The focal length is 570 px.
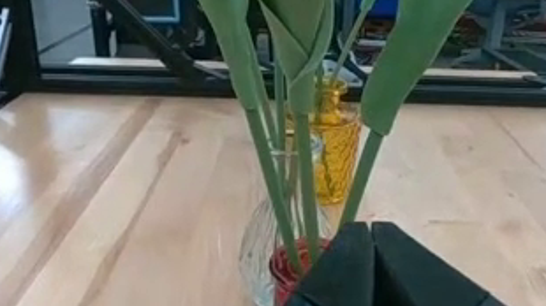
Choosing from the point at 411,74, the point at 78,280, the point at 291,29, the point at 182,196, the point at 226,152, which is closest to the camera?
the point at 291,29

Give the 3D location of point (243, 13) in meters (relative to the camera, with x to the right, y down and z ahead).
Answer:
(-0.008, -0.039, 0.158)

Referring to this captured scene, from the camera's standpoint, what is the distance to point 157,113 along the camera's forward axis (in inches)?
27.25

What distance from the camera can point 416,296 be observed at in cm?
7.4

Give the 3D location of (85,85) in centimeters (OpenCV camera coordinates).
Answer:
(-24.3, -8.9, 76.3)

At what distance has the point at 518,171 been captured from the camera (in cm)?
54.5

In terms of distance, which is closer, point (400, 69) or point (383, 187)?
point (400, 69)

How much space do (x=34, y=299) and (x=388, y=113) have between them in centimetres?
29.9

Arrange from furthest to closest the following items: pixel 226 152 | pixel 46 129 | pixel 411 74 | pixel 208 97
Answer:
pixel 208 97 → pixel 46 129 → pixel 226 152 → pixel 411 74

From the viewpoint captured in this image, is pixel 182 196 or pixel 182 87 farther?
pixel 182 87

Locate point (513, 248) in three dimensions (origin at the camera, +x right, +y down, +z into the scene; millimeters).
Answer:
(184, 73, 421)

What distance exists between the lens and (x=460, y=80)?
2.582 ft

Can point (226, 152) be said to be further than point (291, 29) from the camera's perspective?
Yes

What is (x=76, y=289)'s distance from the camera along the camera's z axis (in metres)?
0.385

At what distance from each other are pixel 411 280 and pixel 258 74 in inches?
4.06

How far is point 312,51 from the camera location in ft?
0.443

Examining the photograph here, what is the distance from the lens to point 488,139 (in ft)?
2.039

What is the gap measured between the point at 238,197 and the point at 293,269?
319 mm

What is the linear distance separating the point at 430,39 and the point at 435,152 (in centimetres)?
46.2

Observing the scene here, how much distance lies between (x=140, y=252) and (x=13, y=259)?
0.087 m

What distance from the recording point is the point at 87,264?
0.410 meters

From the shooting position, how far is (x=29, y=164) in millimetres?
563

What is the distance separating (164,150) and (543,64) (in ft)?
6.940
